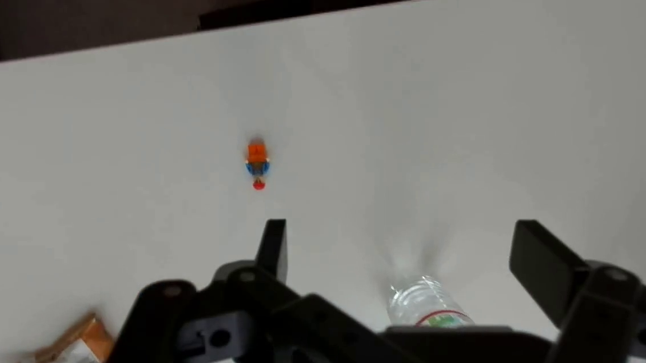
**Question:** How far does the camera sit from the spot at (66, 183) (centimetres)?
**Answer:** 41.8 cm

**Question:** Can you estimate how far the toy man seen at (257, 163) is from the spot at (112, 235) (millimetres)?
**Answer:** 168 mm

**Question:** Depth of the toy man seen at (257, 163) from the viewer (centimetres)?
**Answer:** 41.2 cm

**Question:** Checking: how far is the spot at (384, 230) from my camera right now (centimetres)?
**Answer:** 43.6 cm

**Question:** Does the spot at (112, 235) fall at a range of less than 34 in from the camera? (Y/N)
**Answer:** Y

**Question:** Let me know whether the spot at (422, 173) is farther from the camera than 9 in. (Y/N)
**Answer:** Y

